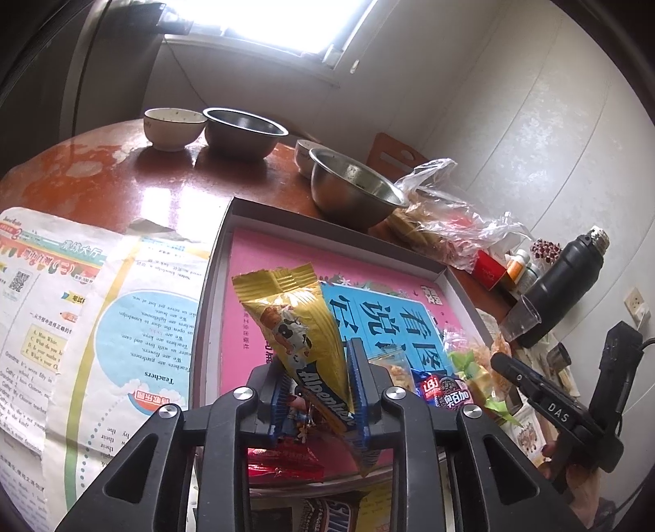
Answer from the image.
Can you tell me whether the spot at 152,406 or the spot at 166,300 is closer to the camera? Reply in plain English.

The spot at 152,406 is closer.

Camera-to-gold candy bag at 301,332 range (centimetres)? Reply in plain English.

8.8 cm.

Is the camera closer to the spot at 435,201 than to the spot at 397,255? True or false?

False.

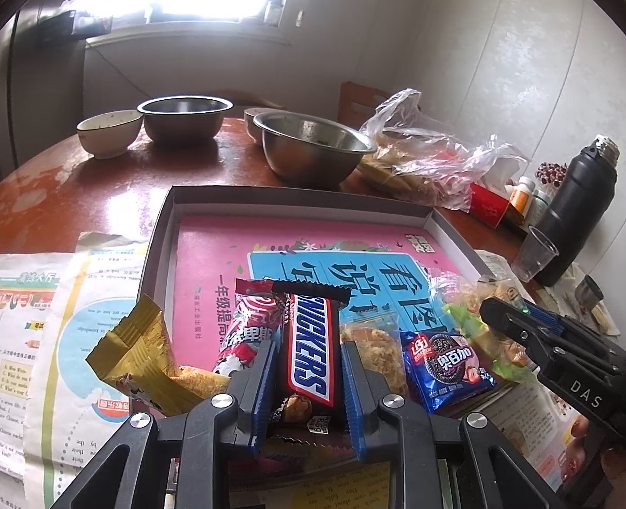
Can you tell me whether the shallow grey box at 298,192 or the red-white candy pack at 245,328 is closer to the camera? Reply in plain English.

The red-white candy pack is closer.

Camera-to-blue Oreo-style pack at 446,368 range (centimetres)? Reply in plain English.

14.8 cm.

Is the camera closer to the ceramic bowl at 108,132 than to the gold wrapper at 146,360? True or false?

False.

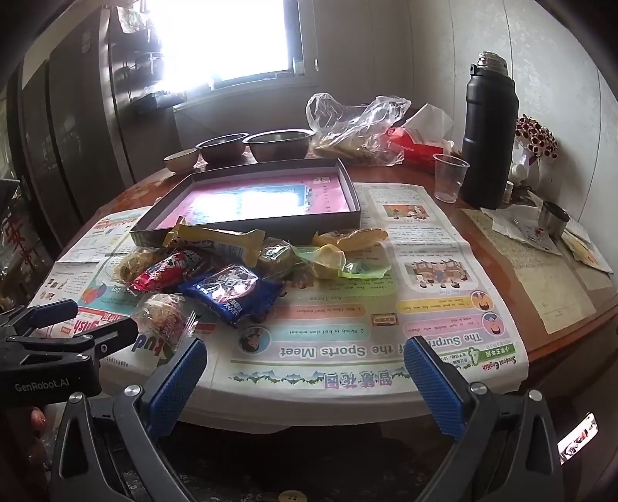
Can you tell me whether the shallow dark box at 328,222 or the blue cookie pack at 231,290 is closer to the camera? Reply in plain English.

The blue cookie pack is closer.

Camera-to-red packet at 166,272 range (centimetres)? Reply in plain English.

20.0 cm.

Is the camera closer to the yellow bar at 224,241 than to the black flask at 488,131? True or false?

True.

